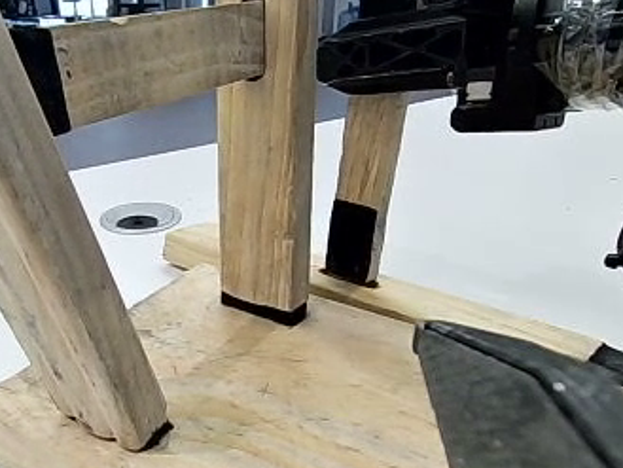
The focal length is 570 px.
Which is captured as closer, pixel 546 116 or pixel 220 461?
pixel 220 461

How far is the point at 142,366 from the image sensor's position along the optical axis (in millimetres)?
162

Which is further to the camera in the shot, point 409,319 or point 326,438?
point 409,319

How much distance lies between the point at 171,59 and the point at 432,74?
0.113 meters

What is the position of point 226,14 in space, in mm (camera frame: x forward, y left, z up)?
(193, 28, 70)

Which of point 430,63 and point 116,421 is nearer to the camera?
point 116,421

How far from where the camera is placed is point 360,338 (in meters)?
0.238

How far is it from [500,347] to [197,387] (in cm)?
13.9

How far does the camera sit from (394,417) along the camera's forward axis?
193 mm

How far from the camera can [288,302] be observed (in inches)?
9.45

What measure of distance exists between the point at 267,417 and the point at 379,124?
0.472 feet

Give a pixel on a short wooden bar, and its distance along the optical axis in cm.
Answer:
(366,171), 27.8 cm

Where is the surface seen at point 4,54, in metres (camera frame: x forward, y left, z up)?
(0.117, 0.064, 0.038)

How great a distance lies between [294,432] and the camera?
0.590 feet

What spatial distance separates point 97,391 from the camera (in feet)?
0.506

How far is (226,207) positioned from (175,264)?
0.114 meters

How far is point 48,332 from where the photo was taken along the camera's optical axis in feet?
0.484

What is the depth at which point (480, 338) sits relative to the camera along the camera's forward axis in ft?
0.281
